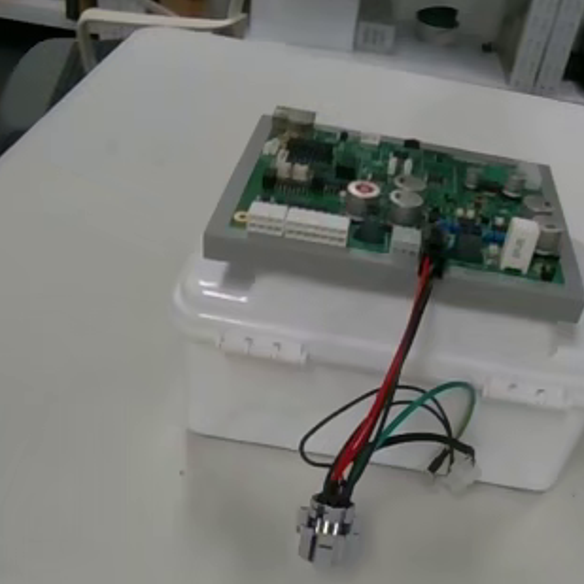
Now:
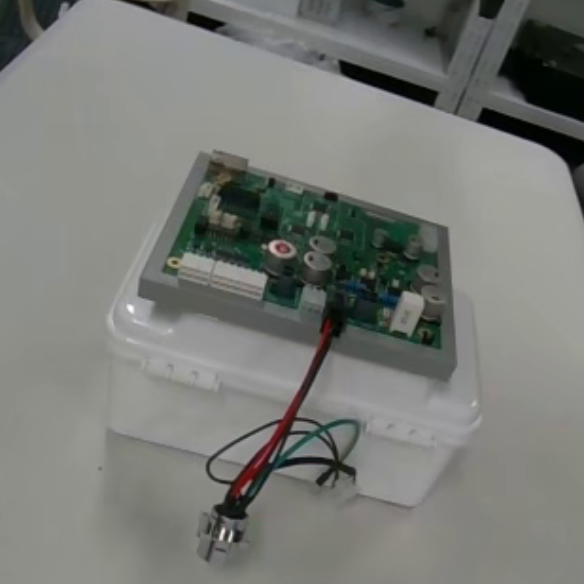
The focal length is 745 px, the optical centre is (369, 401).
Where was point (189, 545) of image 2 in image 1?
[289, 548]
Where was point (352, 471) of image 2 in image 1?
[470, 451]
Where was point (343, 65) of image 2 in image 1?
hidden
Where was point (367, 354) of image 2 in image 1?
[478, 296]
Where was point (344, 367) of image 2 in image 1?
[450, 319]
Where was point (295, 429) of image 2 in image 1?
[398, 399]
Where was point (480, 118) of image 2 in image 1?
hidden
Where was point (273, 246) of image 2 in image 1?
[353, 187]
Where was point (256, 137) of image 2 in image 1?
hidden
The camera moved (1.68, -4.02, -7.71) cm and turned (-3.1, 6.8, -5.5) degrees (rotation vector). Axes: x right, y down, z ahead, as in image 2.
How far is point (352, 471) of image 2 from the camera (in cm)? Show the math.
In image 1: (470, 451)
Lens distortion: small
Without the rotation = (470, 451) rotated by (3.1, -6.8, 5.5) degrees = (378, 415)
Shift in y = 415 - 471 = -56 px
Pixels from centre = 415 - 401 = 14 px
Depth = (focal length · move down - pixels from centre · move ahead) / shift = (745 · (-4.02) - 14 · (-7.71)) / (-56) = (-2994.9 - (-107.94)) / (-56) = -2886.96 / (-56) = 51.6 cm
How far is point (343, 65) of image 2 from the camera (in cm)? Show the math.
In image 1: hidden, so can't triangulate
Estimated depth ≈ 269.1 cm
